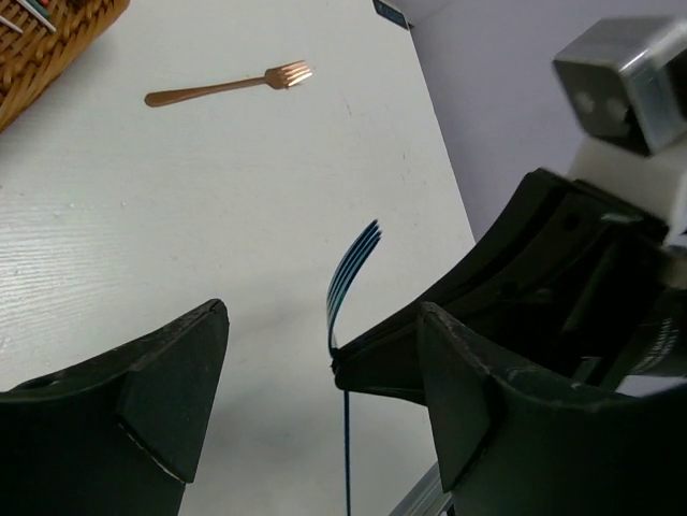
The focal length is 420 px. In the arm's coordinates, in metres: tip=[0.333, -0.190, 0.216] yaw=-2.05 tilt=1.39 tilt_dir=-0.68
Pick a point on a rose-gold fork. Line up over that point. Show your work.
Rose-gold fork: pixel (231, 84)
Spot straight below the gripper: (102, 372)
Offset right in the image ~ 0.054 m
Offset up in the image ~ 0.287 m
Image right, in the arm's axes = (cos(yaw), sin(yaw)) = (cos(-2.05), sin(-2.05)) = (-0.461, -0.887)
Image up, in the arm's axes = (-sin(yaw), cos(yaw)) = (0.887, -0.461)
Move = offset right * image right + offset up * image up = 0.054 * (-0.461, -0.887) + 0.287 * (0.887, -0.461) = (0.230, -0.180) m
Goal = tip + move = (0.333, -0.190) + (0.230, -0.180) = (0.563, -0.370) m
Distance to move = sqrt(0.230**2 + (-0.180)**2) = 0.292 m
Lined up to begin with (within 0.02 m)? 0.292 >= 0.02, so no
